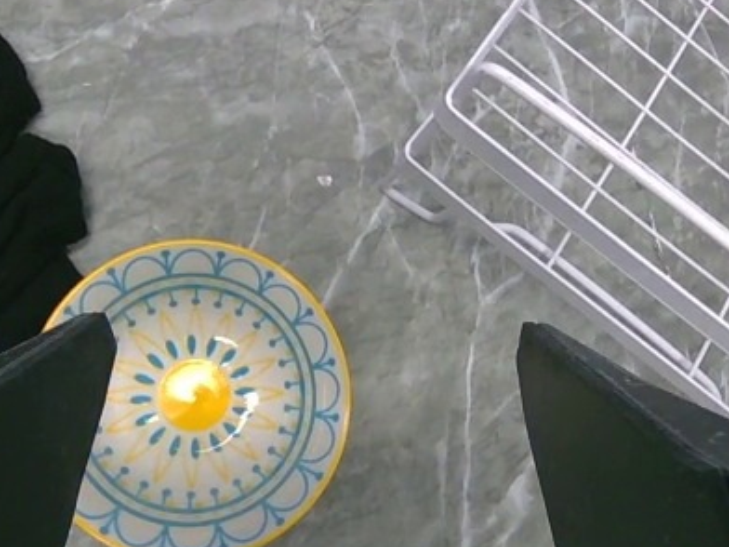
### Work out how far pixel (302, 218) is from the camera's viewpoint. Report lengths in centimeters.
Roughly 35.9cm from the viewpoint.

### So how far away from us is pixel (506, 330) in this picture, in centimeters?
37.3cm from the camera.

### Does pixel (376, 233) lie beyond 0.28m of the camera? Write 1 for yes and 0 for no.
1

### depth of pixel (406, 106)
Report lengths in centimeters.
Roughly 38.4cm.

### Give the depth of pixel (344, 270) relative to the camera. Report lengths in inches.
About 14.1in.

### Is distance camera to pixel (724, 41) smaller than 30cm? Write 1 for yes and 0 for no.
0

